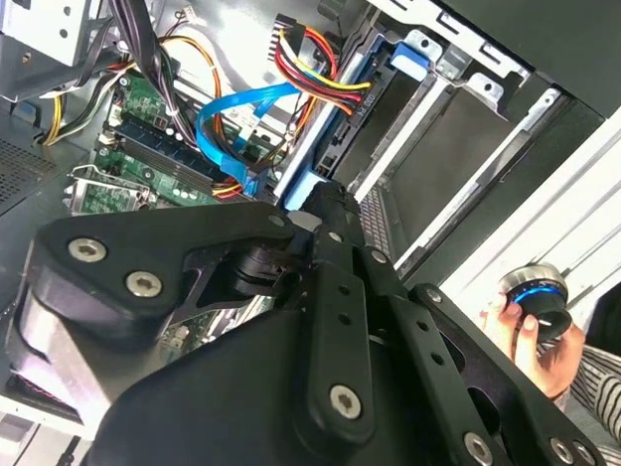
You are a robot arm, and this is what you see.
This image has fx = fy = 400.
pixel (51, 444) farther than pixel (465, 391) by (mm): 1183
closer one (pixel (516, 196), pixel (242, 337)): pixel (242, 337)
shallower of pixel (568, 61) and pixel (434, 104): pixel (568, 61)
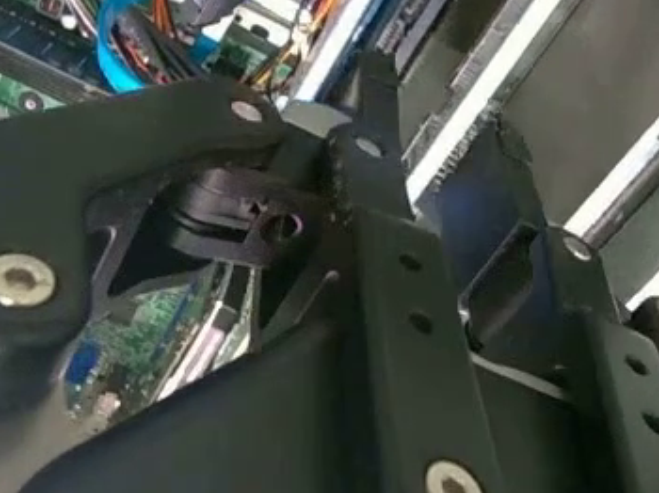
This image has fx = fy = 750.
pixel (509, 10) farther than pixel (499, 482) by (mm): 111
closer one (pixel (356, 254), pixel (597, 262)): pixel (356, 254)
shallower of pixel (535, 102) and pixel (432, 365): pixel (432, 365)
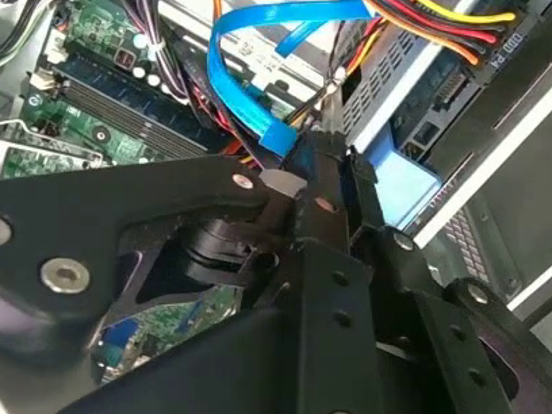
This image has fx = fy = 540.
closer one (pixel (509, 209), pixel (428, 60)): pixel (428, 60)
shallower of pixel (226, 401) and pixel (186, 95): pixel (226, 401)
